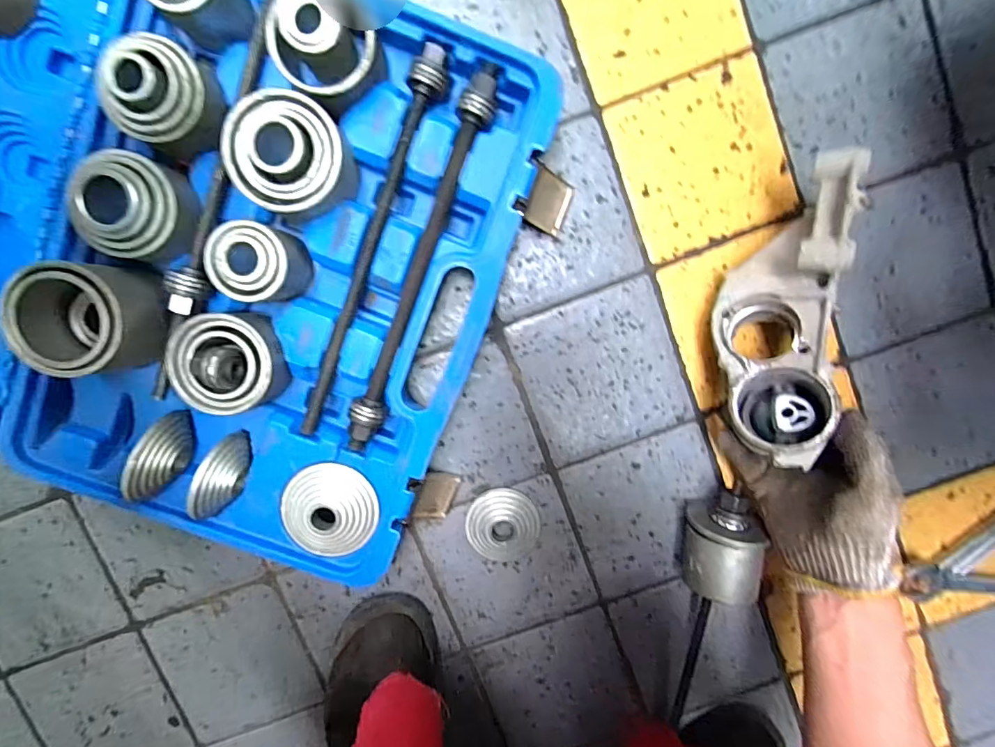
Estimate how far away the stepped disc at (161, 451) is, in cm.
40.3
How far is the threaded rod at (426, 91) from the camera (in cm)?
40.0
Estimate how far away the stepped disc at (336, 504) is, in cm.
42.1
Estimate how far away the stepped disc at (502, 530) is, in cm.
47.6
